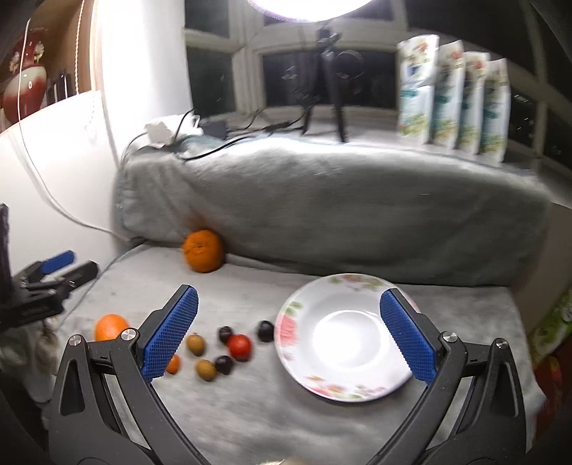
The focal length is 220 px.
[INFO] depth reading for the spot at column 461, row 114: 11.3 inches
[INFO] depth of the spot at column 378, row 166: 9.4 inches
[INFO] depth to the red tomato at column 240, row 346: 9.0 inches
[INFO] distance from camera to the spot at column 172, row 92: 19.4 inches
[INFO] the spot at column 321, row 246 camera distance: 12.1 inches
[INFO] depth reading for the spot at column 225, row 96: 34.1 inches
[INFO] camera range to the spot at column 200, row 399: 7.2 inches
